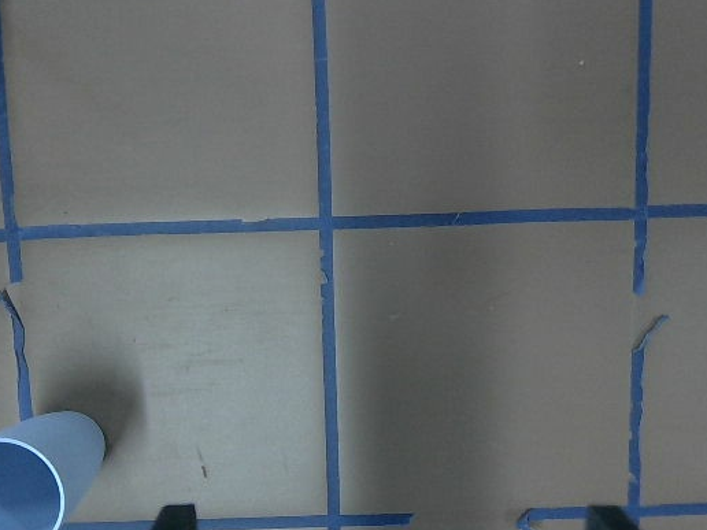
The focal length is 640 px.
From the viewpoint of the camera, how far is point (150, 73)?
0.475 metres

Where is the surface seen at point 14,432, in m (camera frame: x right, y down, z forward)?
(-0.226, 0.112, 0.420)

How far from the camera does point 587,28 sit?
18.77 inches

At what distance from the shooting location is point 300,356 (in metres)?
0.498

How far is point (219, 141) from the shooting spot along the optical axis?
481 mm

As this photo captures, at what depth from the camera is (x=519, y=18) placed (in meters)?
0.476

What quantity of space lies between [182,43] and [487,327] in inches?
12.26

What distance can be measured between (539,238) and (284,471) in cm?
27.0

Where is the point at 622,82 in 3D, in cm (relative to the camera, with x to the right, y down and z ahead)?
(19.8, -13.4, 48.1)

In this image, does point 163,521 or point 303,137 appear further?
point 303,137

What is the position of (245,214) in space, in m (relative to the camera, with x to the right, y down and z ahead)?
(-0.082, -0.038, 0.487)

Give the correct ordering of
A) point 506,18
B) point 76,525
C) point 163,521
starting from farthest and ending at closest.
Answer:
point 76,525
point 506,18
point 163,521

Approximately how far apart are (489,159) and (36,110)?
0.339 m

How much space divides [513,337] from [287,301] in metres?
0.177

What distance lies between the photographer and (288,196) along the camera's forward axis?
0.486 m

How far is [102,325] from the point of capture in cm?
49.4

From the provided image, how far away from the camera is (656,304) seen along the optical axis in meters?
0.496

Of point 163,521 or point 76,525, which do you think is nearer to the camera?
point 163,521

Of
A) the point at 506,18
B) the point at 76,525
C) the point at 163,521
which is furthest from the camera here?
the point at 76,525

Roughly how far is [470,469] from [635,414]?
0.446 ft

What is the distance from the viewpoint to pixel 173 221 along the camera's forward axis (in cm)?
48.6

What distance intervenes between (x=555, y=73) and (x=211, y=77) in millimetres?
253

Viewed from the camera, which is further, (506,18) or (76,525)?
(76,525)
